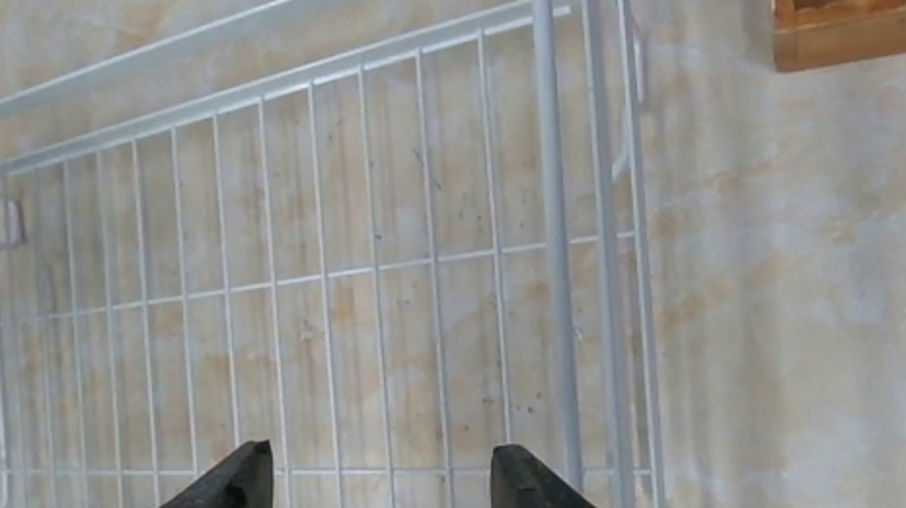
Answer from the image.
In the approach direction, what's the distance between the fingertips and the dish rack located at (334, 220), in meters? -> 0.210 m
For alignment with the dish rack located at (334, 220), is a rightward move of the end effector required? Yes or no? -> no
